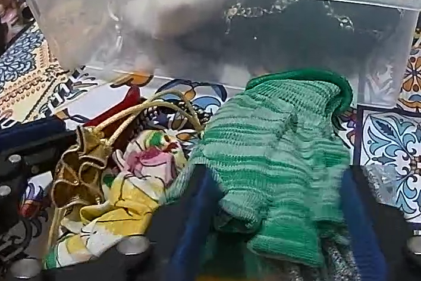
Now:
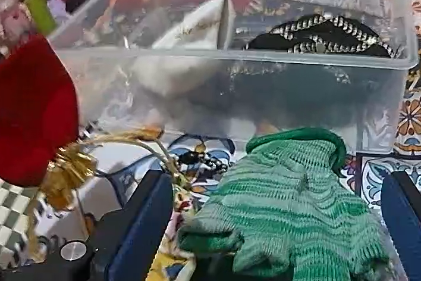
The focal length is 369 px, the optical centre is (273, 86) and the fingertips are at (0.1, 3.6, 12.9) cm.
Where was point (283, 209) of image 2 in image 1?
[258, 156]
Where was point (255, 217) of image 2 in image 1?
[230, 169]
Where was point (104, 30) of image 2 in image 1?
out of view
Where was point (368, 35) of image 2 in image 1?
out of view
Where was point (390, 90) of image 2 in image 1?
[396, 43]
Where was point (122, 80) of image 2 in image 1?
[112, 23]
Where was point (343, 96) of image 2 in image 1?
[345, 47]
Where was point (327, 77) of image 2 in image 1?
[330, 23]
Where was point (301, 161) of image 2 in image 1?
[293, 101]
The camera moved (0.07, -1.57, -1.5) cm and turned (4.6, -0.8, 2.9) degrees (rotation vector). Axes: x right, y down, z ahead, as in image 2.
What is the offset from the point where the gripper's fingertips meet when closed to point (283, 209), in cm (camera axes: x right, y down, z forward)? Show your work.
In image 1: (258, 156)
Lens distortion: too large to triangulate
Depth by eye ≈ 14.0 cm
Right of the camera = (x - centre x) · depth / focal length = (283 - 273) · 14.0 / 369 = 0.4 cm
Down from the camera = (y - centre y) · depth / focal length = (209 - 86) · 14.0 / 369 = 4.7 cm
Offset = (right, down, depth) - fingertips = (0.4, 4.7, 14.0) - (0.1, 3.6, 12.9) = (0.3, 1.1, 1.1) cm
If I closed now, would that point be between the fingertips? maybe
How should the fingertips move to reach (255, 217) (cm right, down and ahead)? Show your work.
In image 1: (230, 169)
Lens distortion: too large to triangulate
Depth by eye ≈ 13.6 cm
Right of the camera ≈ -0.7 cm
Down from the camera ≈ 5.0 cm
Offset = (right, down, depth) - fingertips = (-0.7, 5.0, 13.6) - (0.1, 3.6, 12.9) = (-0.8, 1.4, 0.7) cm
If I closed now, would that point be between the fingertips? maybe
